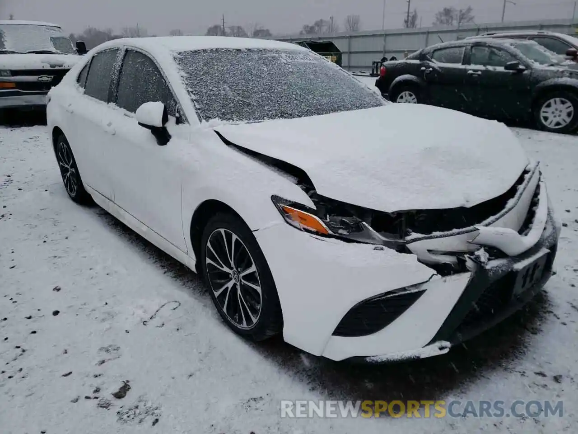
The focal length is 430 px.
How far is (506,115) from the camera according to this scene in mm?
7344

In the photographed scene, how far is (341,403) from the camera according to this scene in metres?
2.01

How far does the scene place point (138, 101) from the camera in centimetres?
307

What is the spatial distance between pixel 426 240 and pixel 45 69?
8789 millimetres

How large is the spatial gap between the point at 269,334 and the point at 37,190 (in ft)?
13.2

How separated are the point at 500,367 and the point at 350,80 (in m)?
2.41

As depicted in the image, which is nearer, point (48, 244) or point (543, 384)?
point (543, 384)

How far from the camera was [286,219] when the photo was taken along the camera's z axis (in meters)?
1.94

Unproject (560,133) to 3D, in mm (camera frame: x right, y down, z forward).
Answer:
(4271, -1310, 6785)

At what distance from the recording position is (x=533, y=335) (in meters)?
2.40

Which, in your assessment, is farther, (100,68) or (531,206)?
(100,68)

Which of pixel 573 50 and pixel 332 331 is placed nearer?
pixel 332 331

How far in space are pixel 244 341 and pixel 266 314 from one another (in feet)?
1.21

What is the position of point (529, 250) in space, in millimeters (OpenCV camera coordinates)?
(1130, 158, 2023)

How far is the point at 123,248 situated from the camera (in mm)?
3553

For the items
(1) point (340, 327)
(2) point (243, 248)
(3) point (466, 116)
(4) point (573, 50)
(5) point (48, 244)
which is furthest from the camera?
(4) point (573, 50)

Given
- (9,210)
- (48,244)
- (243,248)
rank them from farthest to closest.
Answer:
(9,210) → (48,244) → (243,248)

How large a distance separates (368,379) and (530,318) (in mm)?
1127

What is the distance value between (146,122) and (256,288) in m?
1.23

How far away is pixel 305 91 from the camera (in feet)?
9.99

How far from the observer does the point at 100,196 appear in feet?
12.2

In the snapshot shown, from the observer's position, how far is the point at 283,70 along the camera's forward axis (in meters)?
3.15

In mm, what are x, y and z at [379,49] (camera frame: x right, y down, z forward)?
(5170, -9601, 24766)
